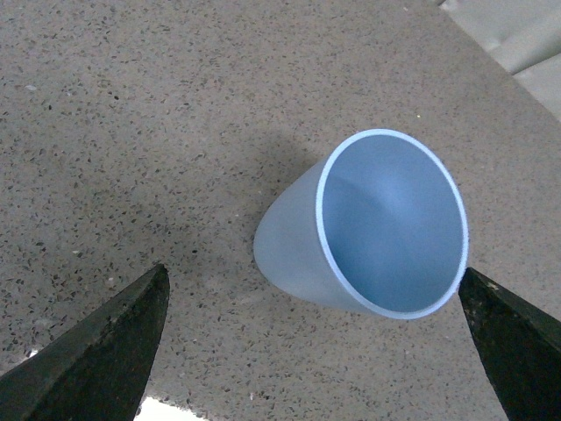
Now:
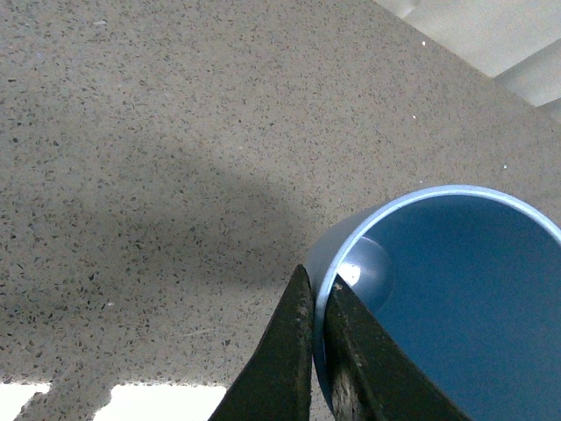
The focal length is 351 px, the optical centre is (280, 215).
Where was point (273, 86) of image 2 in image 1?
[465, 155]
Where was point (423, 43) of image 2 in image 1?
out of view
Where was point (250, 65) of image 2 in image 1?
[452, 135]
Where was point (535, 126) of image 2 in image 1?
out of view
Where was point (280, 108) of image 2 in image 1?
[469, 174]
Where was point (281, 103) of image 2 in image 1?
[470, 170]
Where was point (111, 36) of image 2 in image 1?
[370, 93]
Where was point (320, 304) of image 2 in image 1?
on the gripper
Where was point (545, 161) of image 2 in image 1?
out of view
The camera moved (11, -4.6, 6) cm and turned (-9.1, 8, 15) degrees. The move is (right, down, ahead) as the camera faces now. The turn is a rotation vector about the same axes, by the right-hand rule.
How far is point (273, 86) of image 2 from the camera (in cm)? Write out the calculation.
Match in image 1: (465, 155)
Lens distortion: small
Without the rotation = (465, 155) rotated by (9.1, -8, -15) degrees = (386, 61)
Parallax in x = 386 − 273 = 113 px
Pixels from centre = 386 − 280 = 106 px
Depth = (focal length × move right − pixels from centre × move ahead) / parallax = (351 × 11 − 106 × 6) / 113 = (3861 − 636) / 113 = 3225 / 113 = 28.5 cm
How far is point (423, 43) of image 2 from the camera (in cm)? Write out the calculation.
Match in image 1: out of view, so can't triangulate
Estimated depth ≈ 39.8 cm
